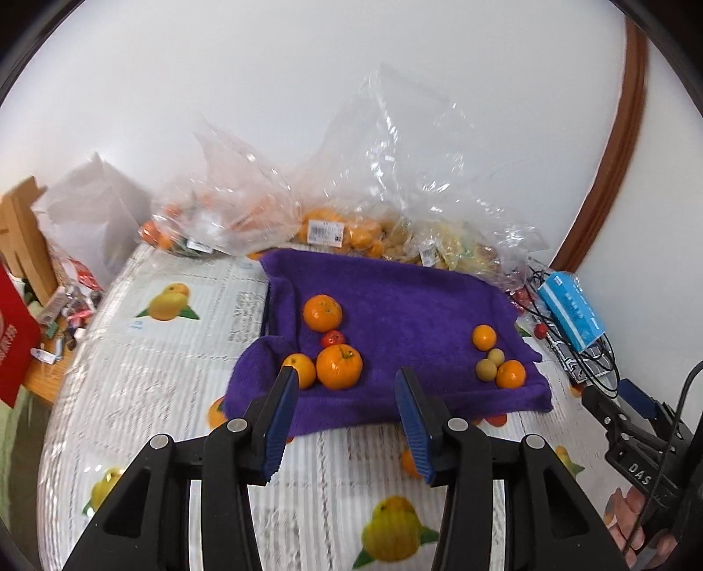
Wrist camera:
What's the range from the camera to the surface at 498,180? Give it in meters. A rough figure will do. 0.46 m.
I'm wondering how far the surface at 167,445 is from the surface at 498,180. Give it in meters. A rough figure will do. 0.63 m.
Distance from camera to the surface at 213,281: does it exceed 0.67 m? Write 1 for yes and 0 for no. 0
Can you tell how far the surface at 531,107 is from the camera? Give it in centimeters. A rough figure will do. 33 cm.
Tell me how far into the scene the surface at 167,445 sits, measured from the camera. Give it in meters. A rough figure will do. 0.06 m.
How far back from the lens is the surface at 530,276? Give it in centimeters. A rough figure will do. 47 cm.
